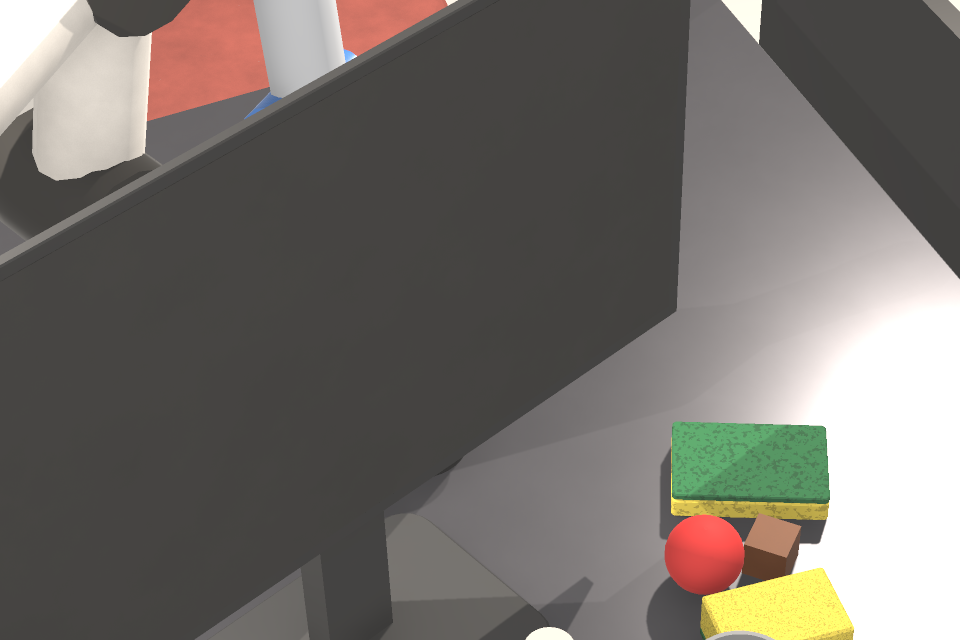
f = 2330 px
- the sponge at (749, 470) distance from the block at (771, 548): 0.3 ft
- the surface at (790, 447) distance to camera: 5.7 ft
- farther from lens, the sponge at (749, 470) or the surface at (10, 428): The sponge at (749, 470)
- farther item, the surface at (630, 55) vs the surface at (718, 470): The surface at (718, 470)
